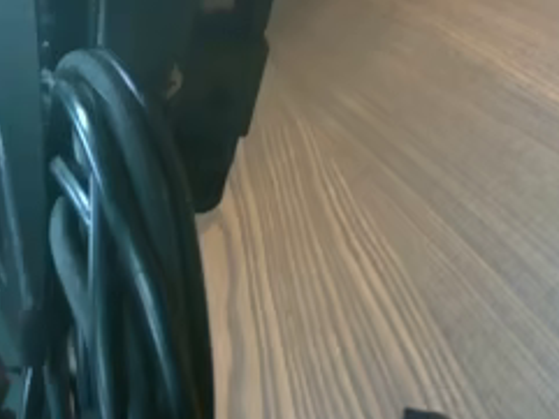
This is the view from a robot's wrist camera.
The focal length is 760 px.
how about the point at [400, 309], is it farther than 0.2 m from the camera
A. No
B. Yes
B
